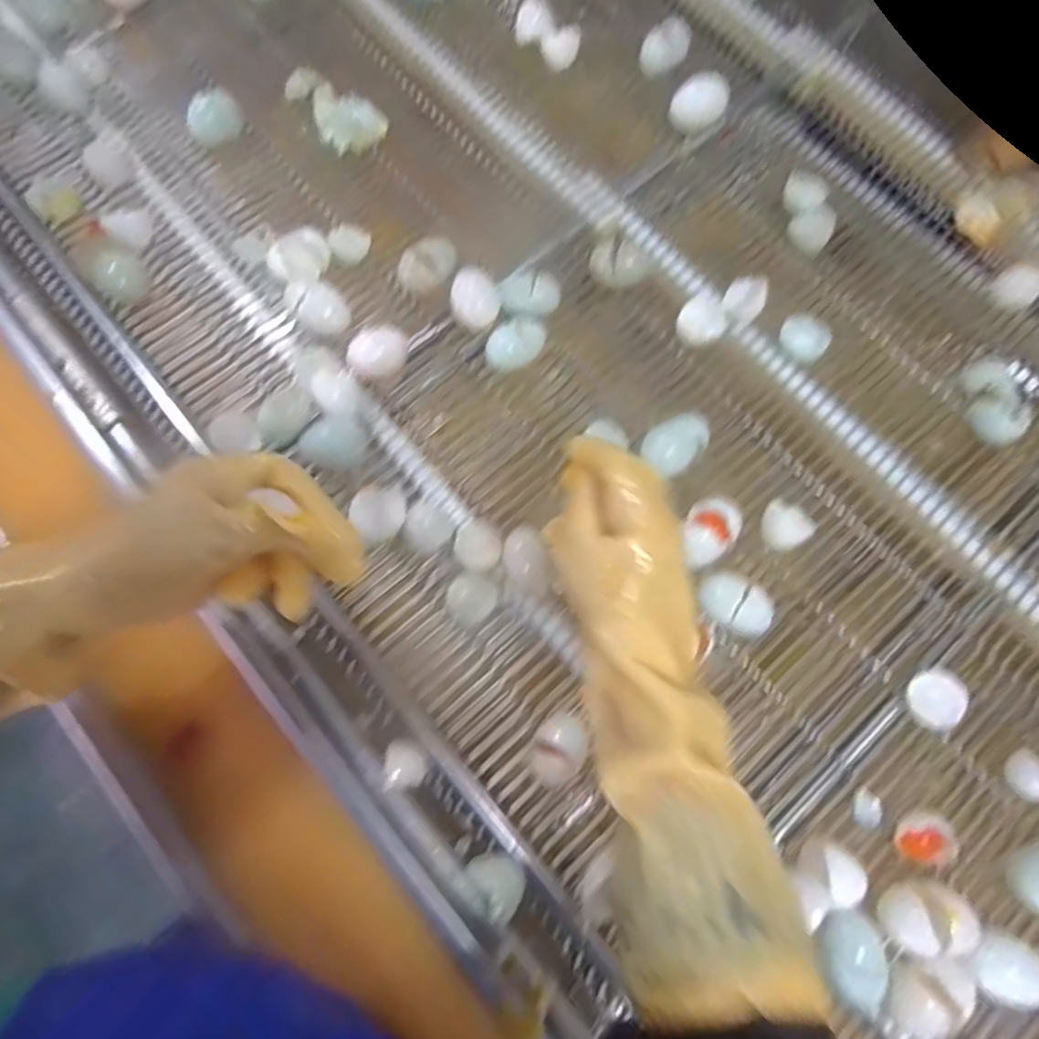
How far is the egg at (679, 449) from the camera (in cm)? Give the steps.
Opposite edges: (701, 415), (653, 468)
Physical size ≈ 6.4 cm
Apparent size = √((701 − 653)² + (468 − 415)²) = 72 px
Focal length ≈ 590 px
Distance from the camera = focal length × physical size ÷ apparent size = 590 × 6.4 ÷ 72 = 52.4 cm
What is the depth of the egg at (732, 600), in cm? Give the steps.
Opposite edges: (700, 582), (771, 626)
Physical size ≈ 7.0 cm
Apparent size = √((771 − 700)² + (626 − 582)²) = 84 px
Distance from the camera = focal length × physical size ÷ apparent size = 590 × 7.0 ÷ 84 = 49.2 cm
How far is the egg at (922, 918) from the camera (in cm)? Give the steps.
Opposite edges: (877, 918), (978, 918)
Physical size ≈ 7.5 cm
Apparent size = 978 − 877 = 101 px
Distance from the camera = focal length × physical size ÷ apparent size = 590 × 7.5 ÷ 101 = 43.8 cm
